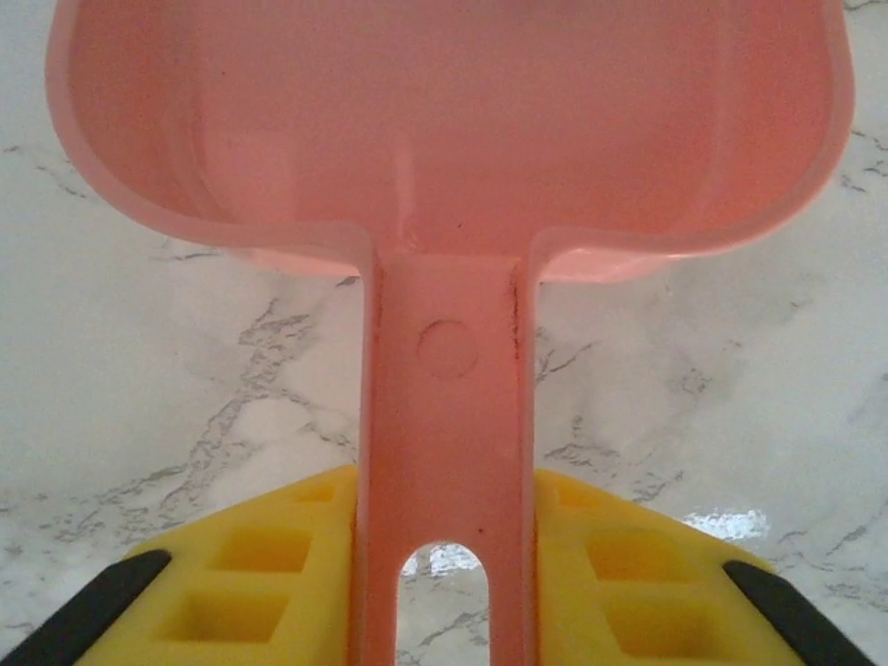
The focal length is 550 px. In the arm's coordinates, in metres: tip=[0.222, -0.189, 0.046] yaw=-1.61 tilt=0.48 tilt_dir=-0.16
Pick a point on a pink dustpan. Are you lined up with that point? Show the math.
Pink dustpan: at (439, 146)
Spot straight below the gripper: (447, 500)
Error right in the picture ≈ -0.001 m
Error up in the picture ≈ 0.071 m
Picture right, in the arm's axes = (cos(yaw), sin(yaw)) = (cos(-1.61), sin(-1.61)) = (-0.039, -0.999)
Picture up, in the arm's axes = (-sin(yaw), cos(yaw)) = (0.999, -0.039)
Move = error right × picture right + error up × picture up = -0.001 × (-0.039, -0.999) + 0.071 × (0.999, -0.039) = (0.071, -0.002) m
Target = tip + move = (0.222, -0.189) + (0.071, -0.002) = (0.293, -0.191) m
Distance to move = √(0.071² + (-0.002)²) = 0.071 m
Lined up (within 0.02 m)? 0.071 ≥ 0.02, so no
